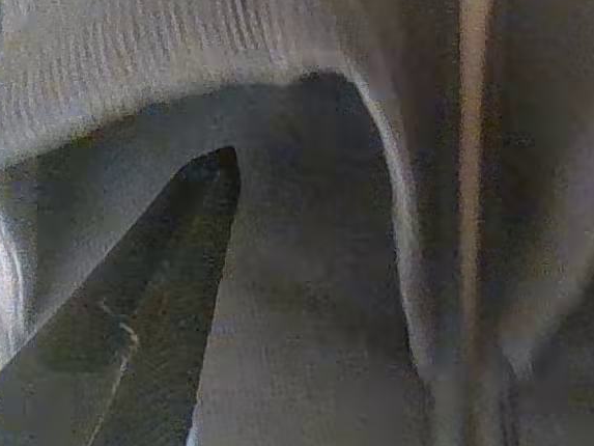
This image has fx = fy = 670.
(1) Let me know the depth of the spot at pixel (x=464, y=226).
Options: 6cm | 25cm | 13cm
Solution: 13cm
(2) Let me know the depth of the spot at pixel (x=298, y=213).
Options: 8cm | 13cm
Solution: 13cm
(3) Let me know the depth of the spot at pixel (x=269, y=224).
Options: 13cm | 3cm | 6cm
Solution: 13cm
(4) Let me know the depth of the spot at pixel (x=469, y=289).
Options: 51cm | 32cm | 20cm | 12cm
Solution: 12cm
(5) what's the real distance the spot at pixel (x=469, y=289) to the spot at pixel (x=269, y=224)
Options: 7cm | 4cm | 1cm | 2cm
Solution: 4cm
